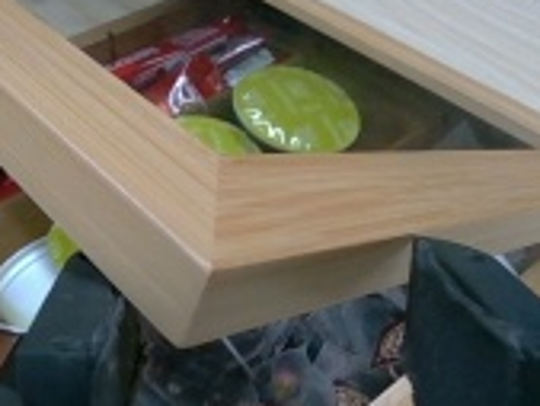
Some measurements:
Which is closer: the spot at pixel (247, 398), the spot at pixel (420, 27)?
A: the spot at pixel (247, 398)
B: the spot at pixel (420, 27)
Answer: A: the spot at pixel (247, 398)
Let me know the depth of the spot at pixel (516, 298).
A: 14.3 centimeters
B: 8.3 centimeters
Answer: B: 8.3 centimeters
Report the depth value at the spot at pixel (91, 314).
A: 3.9 centimeters
B: 7.8 centimeters
C: 1.0 centimeters
D: 1.9 centimeters
Answer: B: 7.8 centimeters
